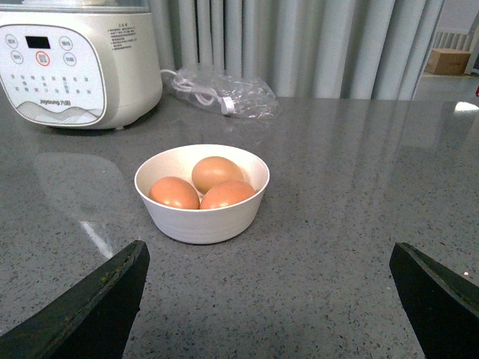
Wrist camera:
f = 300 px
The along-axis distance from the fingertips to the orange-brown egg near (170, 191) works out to 135 mm.
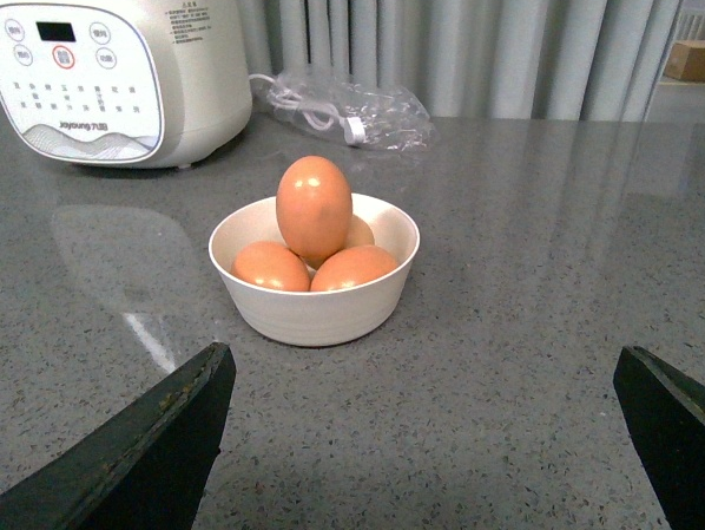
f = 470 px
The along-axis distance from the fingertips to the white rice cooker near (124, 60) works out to 334 mm.
